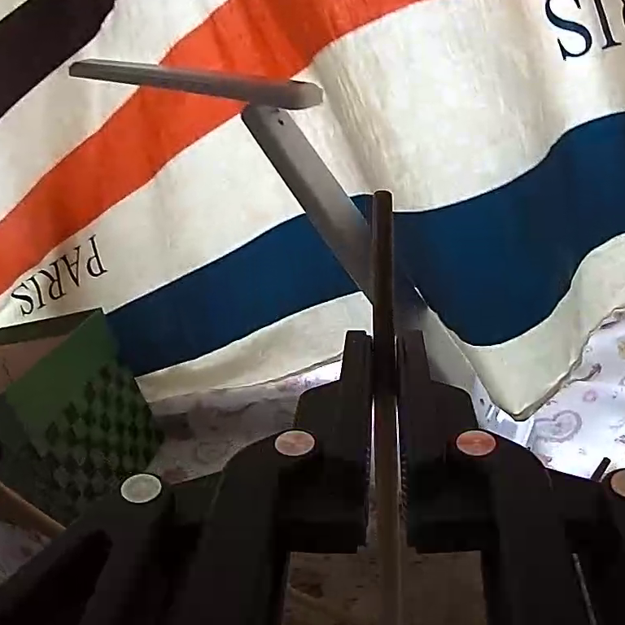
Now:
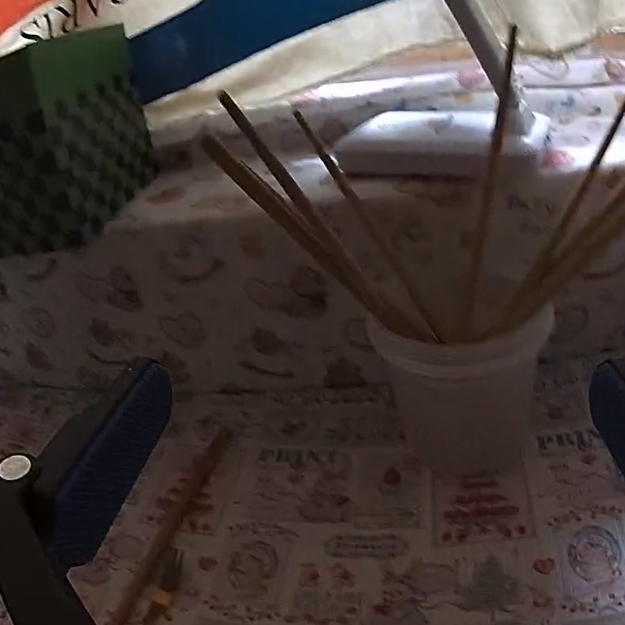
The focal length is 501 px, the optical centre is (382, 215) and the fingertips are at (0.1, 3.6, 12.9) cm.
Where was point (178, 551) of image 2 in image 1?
out of view
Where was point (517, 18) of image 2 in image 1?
[476, 368]
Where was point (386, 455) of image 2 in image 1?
out of view
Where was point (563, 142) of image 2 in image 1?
[551, 432]
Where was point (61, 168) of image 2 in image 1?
[64, 486]
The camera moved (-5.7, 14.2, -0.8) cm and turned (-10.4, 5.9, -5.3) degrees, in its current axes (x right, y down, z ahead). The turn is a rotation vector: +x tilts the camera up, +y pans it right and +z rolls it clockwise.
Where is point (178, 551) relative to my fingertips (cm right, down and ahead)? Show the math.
Match in image 1: out of view, so can't triangulate
Depth ≈ 21.7 cm
Right of the camera ≈ -11.5 cm
Down from the camera ≈ 18.9 cm
From the fingertips = (right, down, depth) - fingertips = (-11.5, 18.9, 21.7) - (0.1, 3.6, 12.9) = (-11.6, 15.3, 8.8) cm
Would the fingertips close on that exact spot? no
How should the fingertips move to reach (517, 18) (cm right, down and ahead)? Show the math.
Match in image 1: (476, 368)
Lens distortion: too large to triangulate
Depth ≈ 25.0 cm
Right of the camera ≈ 7.3 cm
Down from the camera ≈ -10.7 cm
From the fingertips = (right, down, depth) - fingertips = (7.3, -10.7, 25.0) - (0.1, 3.6, 12.9) = (7.2, -14.3, 12.1) cm
Would the fingertips close on that exact spot? no
